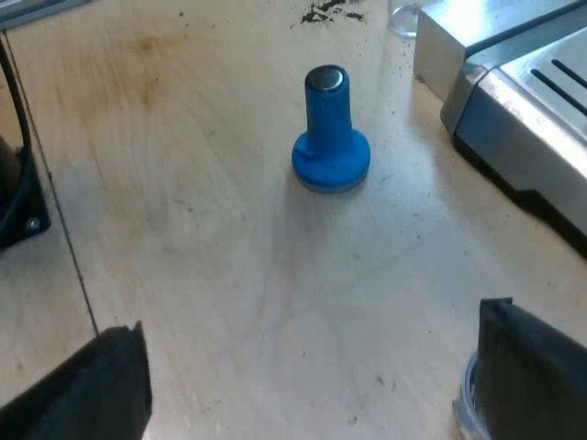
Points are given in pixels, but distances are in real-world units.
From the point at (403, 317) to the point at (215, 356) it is 101 millimetres.
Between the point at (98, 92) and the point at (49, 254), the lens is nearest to the point at (49, 254).
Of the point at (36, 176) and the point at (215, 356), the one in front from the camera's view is the point at (215, 356).
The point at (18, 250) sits 346 millimetres from the camera.
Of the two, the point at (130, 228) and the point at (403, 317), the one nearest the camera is the point at (403, 317).
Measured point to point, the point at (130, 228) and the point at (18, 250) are 68 millimetres apart.
